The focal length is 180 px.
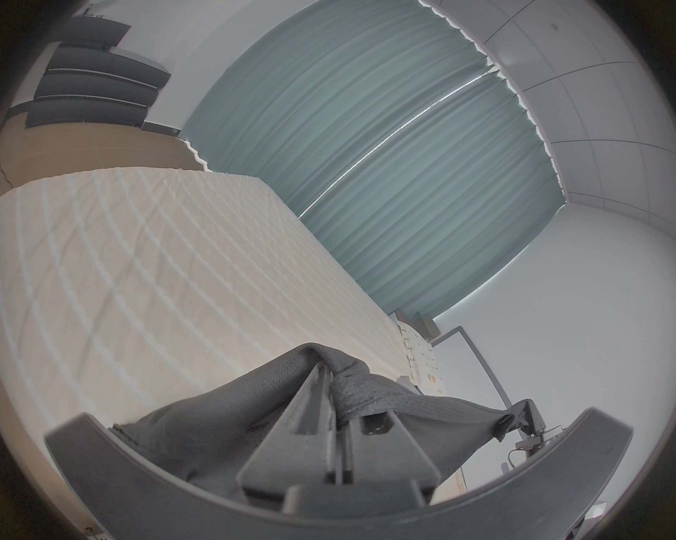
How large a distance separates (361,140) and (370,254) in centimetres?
97.6

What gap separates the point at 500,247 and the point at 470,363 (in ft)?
3.934

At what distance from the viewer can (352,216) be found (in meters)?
1.518

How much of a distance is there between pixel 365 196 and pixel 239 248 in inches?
46.51

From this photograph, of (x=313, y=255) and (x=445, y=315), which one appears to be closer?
(x=313, y=255)

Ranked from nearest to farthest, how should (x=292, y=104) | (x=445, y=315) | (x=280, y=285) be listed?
(x=280, y=285) → (x=292, y=104) → (x=445, y=315)

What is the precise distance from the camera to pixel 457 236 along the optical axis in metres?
1.485

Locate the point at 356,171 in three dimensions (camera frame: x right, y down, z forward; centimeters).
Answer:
(15.5, -79.6, 137.4)

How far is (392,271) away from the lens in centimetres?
167.7

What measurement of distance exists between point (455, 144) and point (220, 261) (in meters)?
1.826

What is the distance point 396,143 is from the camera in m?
1.251

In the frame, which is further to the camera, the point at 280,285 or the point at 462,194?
the point at 462,194

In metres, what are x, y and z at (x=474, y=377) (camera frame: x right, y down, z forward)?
(0.999, 0.789, 1.013)

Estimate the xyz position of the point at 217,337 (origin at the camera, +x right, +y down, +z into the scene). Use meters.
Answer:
(-0.243, 0.138, 0.319)

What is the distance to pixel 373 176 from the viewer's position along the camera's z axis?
1.376 metres

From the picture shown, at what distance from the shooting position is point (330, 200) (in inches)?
58.51

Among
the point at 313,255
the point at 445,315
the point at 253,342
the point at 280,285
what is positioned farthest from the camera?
the point at 445,315

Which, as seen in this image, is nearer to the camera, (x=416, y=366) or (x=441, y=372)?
(x=416, y=366)

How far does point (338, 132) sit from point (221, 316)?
1.537 meters

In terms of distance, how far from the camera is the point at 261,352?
38.2 centimetres

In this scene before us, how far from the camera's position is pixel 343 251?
1.643 metres

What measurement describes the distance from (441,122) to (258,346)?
1.901 metres

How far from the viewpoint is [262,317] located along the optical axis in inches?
17.92
